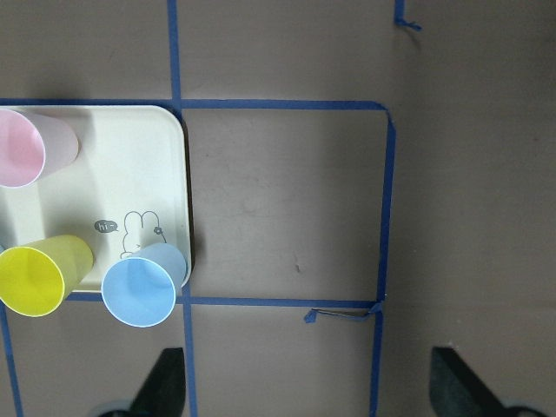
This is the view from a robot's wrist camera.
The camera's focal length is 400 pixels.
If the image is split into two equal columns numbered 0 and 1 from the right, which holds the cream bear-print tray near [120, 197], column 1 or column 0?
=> Column 1.
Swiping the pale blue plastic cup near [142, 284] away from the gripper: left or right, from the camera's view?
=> Left.
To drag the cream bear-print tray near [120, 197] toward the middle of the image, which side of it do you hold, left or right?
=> Right.
